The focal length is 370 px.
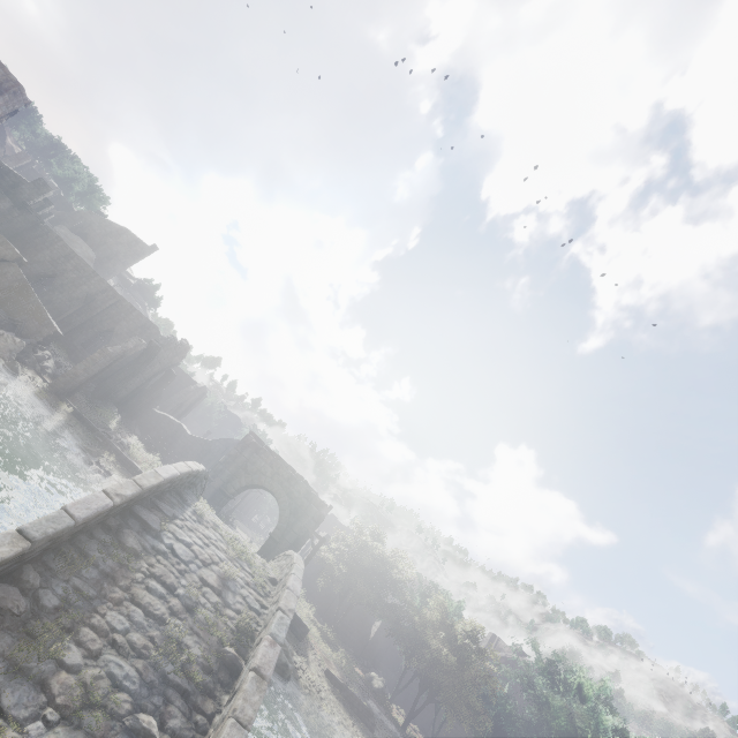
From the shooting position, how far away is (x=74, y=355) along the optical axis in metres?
33.0

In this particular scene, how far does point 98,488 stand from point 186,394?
23434 millimetres

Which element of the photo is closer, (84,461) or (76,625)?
(76,625)

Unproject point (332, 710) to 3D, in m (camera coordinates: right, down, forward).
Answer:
(-1.83, 17.20, 18.56)

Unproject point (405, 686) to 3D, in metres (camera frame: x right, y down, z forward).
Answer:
(3.03, 26.53, 30.81)

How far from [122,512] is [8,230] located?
4203 cm

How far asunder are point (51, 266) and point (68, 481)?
94.1 feet

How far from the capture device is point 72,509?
556cm

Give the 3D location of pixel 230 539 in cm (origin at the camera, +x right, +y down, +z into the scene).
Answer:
(-346, 423, 919)

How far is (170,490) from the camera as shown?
888 cm

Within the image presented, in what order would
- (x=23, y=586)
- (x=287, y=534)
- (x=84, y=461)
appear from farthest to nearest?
(x=287, y=534) > (x=84, y=461) > (x=23, y=586)

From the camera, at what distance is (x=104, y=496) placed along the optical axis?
6160 mm

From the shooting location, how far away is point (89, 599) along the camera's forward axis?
5367 millimetres

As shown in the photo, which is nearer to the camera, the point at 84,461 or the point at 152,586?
the point at 152,586

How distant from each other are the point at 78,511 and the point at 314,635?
24.3 metres

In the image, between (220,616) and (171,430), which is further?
(171,430)

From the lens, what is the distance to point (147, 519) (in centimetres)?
728

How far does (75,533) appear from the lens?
229 inches

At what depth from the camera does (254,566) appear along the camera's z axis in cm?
916

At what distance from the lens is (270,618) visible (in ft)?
23.5

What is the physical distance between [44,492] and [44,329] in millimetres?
14512

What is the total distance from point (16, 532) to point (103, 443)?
799 inches

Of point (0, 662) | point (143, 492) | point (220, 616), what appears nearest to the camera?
point (0, 662)
